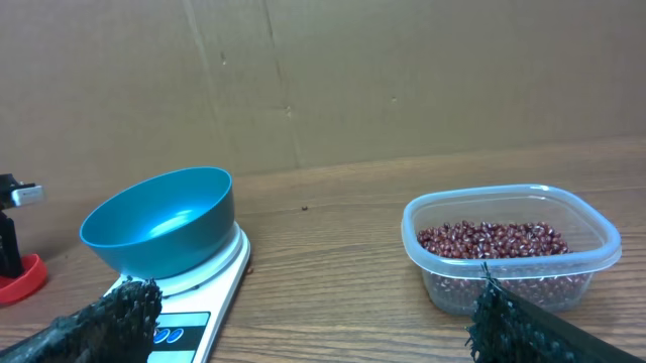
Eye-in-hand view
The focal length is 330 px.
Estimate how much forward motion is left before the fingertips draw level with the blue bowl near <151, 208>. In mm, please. 308 millimeters
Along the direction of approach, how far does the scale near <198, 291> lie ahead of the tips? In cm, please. 19.0 centimeters
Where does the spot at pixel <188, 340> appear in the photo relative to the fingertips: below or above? below
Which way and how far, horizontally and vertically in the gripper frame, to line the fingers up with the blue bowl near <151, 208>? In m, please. left 0.228 meters, down 0.145 meters
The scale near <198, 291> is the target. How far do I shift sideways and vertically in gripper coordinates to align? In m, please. left 0.129 meters, down 0.178 meters
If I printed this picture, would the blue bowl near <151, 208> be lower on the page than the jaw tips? no
